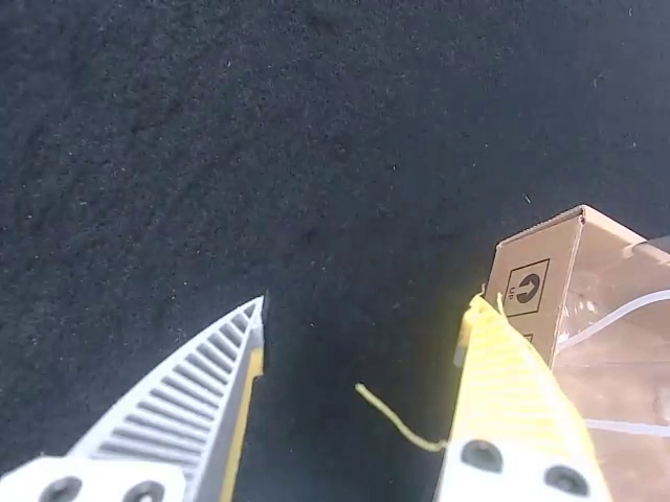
What distance is there between the spot at pixel column 539, row 266 and the spot at pixel column 50, row 356? Answer in cm. Digits only. 17.3
distance from camera to the spot at pixel column 29, row 210? Answer in cm. Digits only. 16.6
Camera-to-spot at pixel column 539, row 266 range? Answer in cm. Digits only. 17.7
How far from the spot at pixel column 568, row 486 is the spot at pixel column 553, row 95? Answer in cm. Digits only. 23.4
distance from camera to the spot at pixel column 553, row 95? Answer in cm. Digits only. 25.9
What distance separates the spot at pixel column 568, row 486 from the camera? Answer in cm. Digits only. 7.6
I'm trying to figure out if the spot at pixel column 180, row 160 or the spot at pixel column 377, row 37 is closer to the camera. Which? spot at pixel column 180, row 160
How far back from the lens is the spot at pixel column 50, row 356? Answer in cm. Digits only. 15.7
